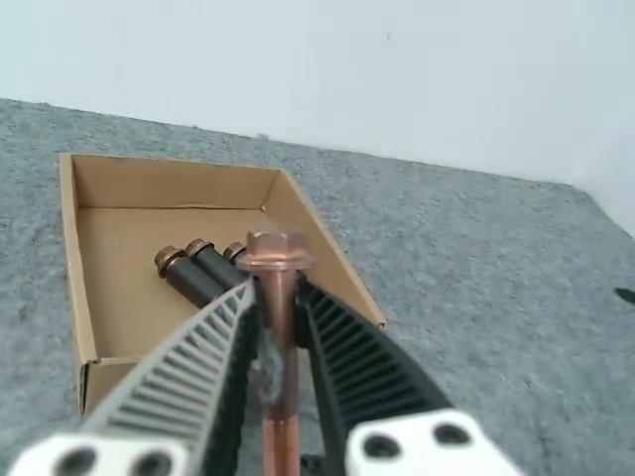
(1) From where this photo was taken, how far away is pixel (x=307, y=226)? Answer in inches. Just the number.
Solution: 12.8
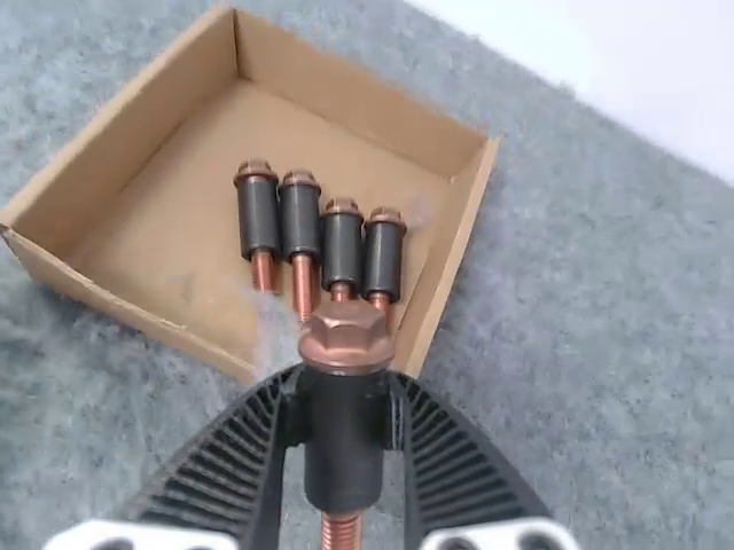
(2) From where this photo was taken, how far away is pixel (x=9, y=115)? Answer in inches. Just the number.
Solution: 9.5
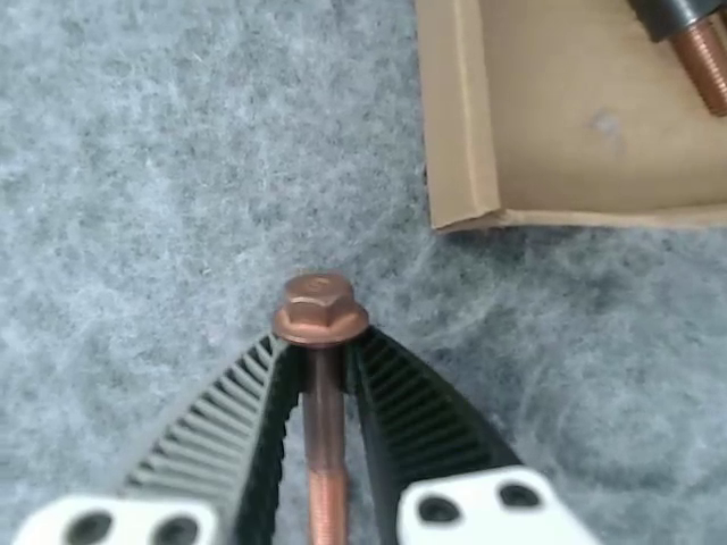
(3) From where this photo was taken, how far away is pixel (x=521, y=269)? Answer in inches. Just the number.
Solution: 5.9
